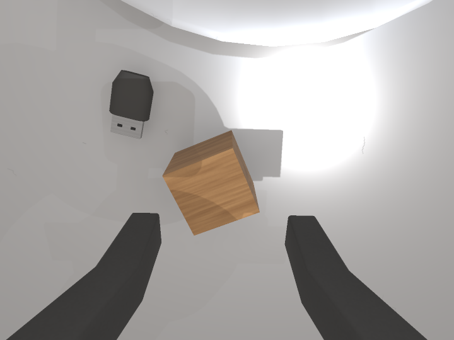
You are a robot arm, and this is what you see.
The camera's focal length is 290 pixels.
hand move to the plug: 0.041 metres left, 0.038 metres up, 0.041 metres forward
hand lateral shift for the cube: 0.005 metres left
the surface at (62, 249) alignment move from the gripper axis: 0.094 metres left, 0.046 metres down
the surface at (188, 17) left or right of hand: Left
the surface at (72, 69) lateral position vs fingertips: 0.069 metres left
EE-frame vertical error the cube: 0.010 metres up
